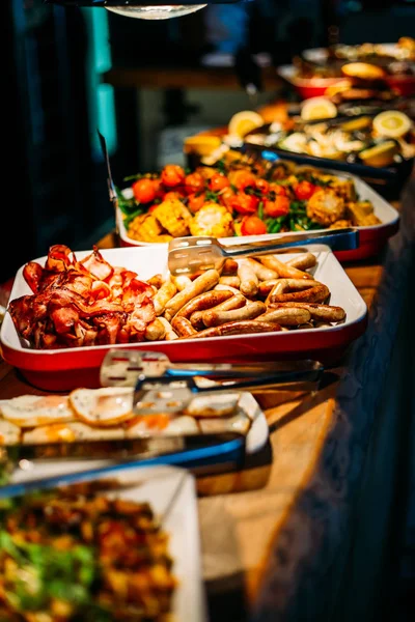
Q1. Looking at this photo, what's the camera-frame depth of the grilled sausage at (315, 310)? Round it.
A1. 107 cm.

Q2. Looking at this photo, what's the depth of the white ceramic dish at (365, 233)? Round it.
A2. 132 cm.

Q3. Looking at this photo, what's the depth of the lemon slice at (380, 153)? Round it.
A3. 164 cm.

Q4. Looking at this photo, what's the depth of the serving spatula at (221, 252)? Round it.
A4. 117 cm.

